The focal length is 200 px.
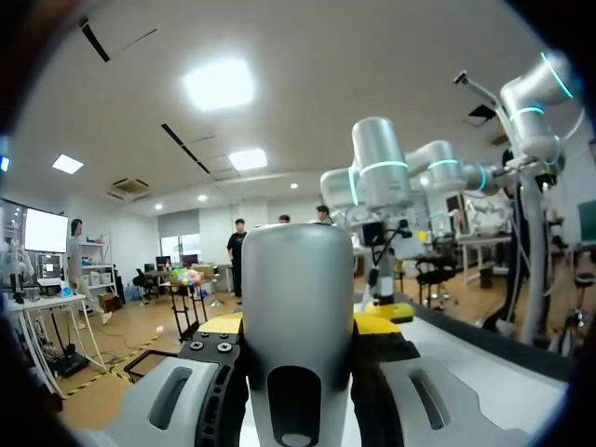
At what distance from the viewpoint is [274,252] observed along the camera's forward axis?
7.4 cm

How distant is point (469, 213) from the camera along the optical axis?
8.676ft

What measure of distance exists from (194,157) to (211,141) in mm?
561

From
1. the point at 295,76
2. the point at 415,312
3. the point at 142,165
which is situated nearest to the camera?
the point at 415,312

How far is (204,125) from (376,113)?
2.286 m

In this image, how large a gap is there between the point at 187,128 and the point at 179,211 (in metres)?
3.539

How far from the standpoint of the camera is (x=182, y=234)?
4.684m

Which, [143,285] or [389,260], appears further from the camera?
[143,285]

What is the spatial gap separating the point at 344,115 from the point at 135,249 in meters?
5.734

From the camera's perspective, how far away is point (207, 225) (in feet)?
15.684

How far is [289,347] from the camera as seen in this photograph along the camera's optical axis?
0.066 m

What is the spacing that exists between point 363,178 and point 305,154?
327.1 centimetres

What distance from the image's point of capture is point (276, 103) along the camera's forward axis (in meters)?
1.946

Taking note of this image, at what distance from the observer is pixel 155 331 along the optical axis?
193.3 centimetres

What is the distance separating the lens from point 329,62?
4.504 feet

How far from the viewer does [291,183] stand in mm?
4553

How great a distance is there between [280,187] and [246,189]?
837 mm

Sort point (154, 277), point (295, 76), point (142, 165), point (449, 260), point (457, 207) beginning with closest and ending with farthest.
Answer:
point (295, 76)
point (449, 260)
point (142, 165)
point (154, 277)
point (457, 207)

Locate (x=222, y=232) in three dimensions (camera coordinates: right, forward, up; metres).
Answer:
(-2.070, 4.799, -0.055)

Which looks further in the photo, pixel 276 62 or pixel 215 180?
pixel 215 180

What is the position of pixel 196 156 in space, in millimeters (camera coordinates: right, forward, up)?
(-1723, 2707, 1188)

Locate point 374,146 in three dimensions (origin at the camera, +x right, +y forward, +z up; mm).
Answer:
(135, 329, 156)

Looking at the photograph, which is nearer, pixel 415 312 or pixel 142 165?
pixel 415 312
